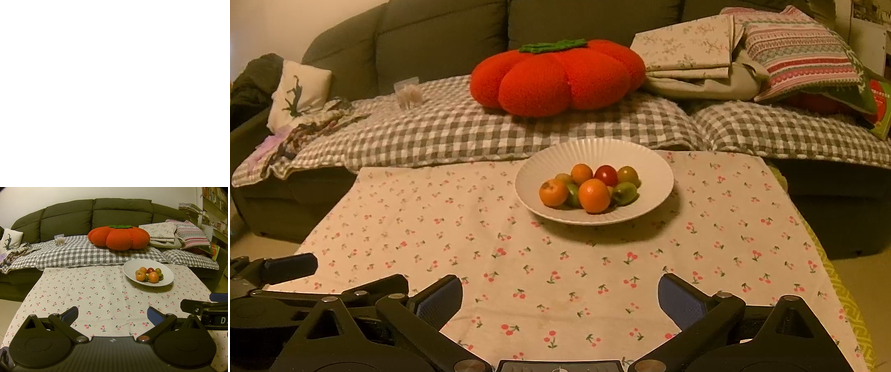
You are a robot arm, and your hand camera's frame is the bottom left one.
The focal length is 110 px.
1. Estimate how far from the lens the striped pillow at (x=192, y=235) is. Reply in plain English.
In this image, the depth of the striped pillow at (x=192, y=235) is roughly 57.0 centimeters.
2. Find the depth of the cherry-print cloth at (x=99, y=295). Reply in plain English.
The distance from the camera to the cherry-print cloth at (x=99, y=295) is 34.6 centimeters.
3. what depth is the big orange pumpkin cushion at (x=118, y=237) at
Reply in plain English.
The big orange pumpkin cushion at (x=118, y=237) is at a depth of 47.1 centimeters.
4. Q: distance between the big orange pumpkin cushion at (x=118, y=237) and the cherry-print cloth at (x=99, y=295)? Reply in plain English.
distance from the big orange pumpkin cushion at (x=118, y=237) to the cherry-print cloth at (x=99, y=295) is roughly 29.2 centimeters
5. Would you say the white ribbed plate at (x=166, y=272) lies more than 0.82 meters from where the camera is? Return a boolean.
false
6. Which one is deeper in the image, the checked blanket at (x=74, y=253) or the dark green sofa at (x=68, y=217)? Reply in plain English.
In terms of distance to the camera, between the dark green sofa at (x=68, y=217) and the checked blanket at (x=74, y=253) the larger belongs to the dark green sofa.
